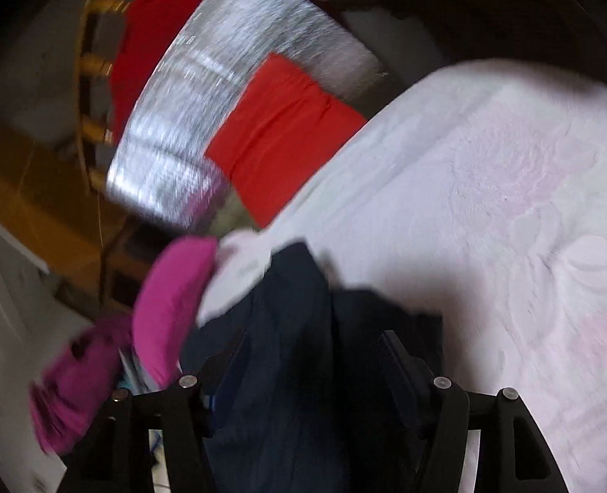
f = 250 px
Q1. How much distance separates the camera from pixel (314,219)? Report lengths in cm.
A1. 40.0 centimetres

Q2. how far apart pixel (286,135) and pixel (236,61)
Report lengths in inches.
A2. 13.0 inches

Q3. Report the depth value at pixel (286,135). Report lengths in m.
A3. 0.574 metres

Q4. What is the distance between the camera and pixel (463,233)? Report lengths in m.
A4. 0.170 metres

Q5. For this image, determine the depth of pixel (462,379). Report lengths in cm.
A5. 11.7 centimetres

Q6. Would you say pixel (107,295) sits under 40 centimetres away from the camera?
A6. No

